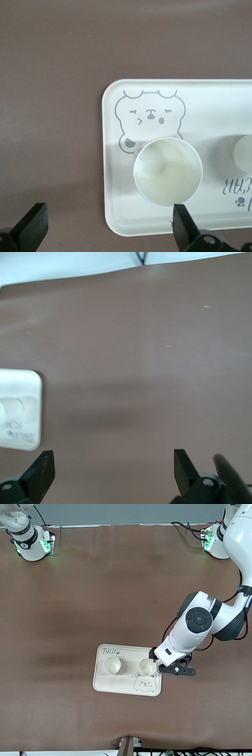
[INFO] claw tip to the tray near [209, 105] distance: 23.1 cm
